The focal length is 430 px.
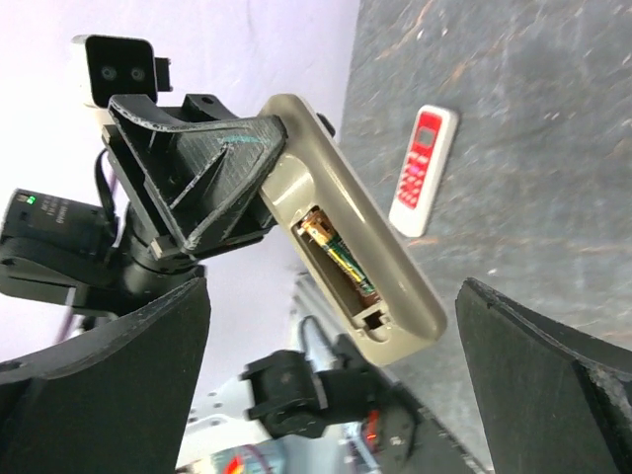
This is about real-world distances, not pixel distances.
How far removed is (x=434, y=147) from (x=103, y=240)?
0.987ft

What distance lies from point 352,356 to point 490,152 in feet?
1.063

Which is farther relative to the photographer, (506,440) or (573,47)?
(573,47)

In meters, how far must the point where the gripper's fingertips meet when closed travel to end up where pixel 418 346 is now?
0.055

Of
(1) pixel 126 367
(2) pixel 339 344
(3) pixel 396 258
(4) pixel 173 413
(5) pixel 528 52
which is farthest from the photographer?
(2) pixel 339 344

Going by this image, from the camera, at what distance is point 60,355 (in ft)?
0.275

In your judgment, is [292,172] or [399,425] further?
[399,425]

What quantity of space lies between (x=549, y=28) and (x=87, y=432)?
377mm

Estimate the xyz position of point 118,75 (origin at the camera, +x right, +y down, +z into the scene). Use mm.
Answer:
(-121, -100, 269)

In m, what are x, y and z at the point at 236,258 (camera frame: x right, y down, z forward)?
(-0.137, 0.037, 0.749)

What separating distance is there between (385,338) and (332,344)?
0.459 meters

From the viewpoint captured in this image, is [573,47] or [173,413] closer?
[173,413]

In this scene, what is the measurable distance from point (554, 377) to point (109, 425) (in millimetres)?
88

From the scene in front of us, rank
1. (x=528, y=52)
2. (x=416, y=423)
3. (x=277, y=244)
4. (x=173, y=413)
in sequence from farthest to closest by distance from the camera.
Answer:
(x=277, y=244) > (x=416, y=423) > (x=528, y=52) > (x=173, y=413)

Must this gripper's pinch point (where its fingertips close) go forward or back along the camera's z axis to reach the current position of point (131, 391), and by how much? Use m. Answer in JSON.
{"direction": "back", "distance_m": 0.055}

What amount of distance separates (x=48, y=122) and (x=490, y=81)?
57.1 cm

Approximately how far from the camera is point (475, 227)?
37.7cm

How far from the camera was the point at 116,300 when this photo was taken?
310mm

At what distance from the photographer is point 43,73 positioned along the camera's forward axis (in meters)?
0.586

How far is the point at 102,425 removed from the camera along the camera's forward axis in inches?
3.25

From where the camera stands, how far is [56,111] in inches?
23.70

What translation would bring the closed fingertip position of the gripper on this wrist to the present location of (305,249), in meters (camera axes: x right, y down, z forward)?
(-0.011, -0.011, 0.051)

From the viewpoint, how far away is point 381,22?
56.1 centimetres

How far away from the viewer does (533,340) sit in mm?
89

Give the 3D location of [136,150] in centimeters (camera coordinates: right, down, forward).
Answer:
(-9.5, -4.6, 23.2)

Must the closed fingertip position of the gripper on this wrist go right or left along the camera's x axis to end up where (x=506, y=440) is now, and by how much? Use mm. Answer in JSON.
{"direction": "right", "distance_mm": 42}

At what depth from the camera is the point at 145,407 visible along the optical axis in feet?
0.331
